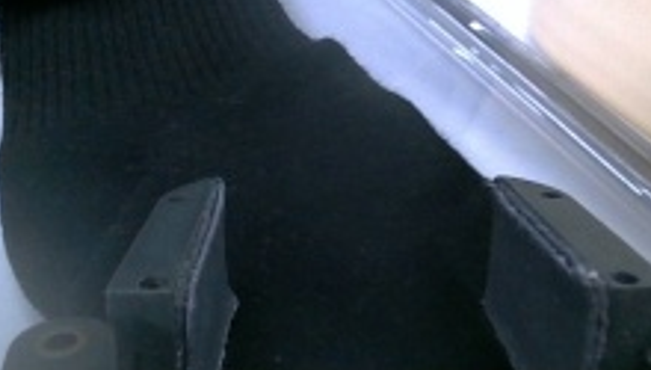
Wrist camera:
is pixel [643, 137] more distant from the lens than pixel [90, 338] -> yes
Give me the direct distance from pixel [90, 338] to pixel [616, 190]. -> Best guess: 11.7 cm.
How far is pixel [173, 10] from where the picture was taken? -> The depth is 17.0 cm.
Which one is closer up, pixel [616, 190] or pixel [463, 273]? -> That would be pixel [463, 273].
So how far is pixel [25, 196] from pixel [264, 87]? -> roughly 5.6 cm
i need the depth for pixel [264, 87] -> Maybe 14.6 cm.
